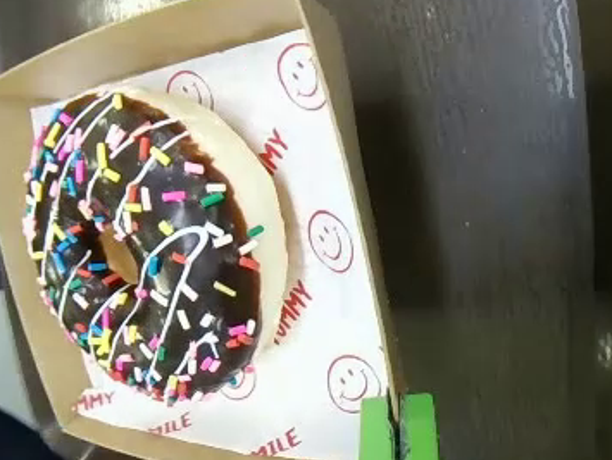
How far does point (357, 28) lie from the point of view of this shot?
18.2 cm
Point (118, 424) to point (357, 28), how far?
16.9 cm
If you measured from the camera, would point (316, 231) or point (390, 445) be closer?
point (390, 445)
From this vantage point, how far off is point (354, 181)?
14.9 cm
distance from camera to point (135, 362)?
17.9 cm
